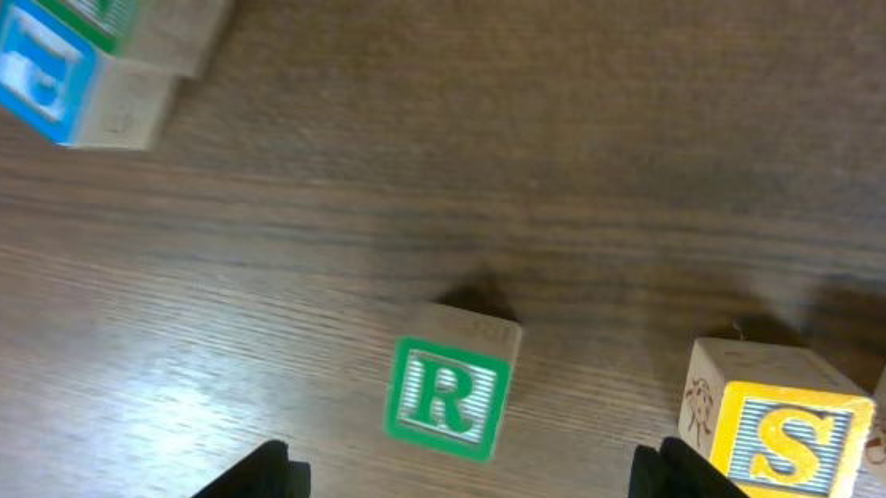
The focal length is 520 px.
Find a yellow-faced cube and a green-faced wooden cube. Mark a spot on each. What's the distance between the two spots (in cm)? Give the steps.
Yellow-faced cube: at (774, 421), depth: about 11.6 cm
Green-faced wooden cube: at (457, 349), depth: about 12.9 cm
Gap across the image: about 7.3 cm
Depth gap = 12.9 - 11.6 = 1.3 cm
Straight-line distance = sqrt(gap across the image^2 + depth gap^2) = sqrt(7.3^2 + 1.3^2) = 7.4 cm
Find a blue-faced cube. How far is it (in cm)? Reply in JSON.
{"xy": [87, 97], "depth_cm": 13.5}
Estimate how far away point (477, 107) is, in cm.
14.2
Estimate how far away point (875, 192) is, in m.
0.126
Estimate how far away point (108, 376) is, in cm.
19.6
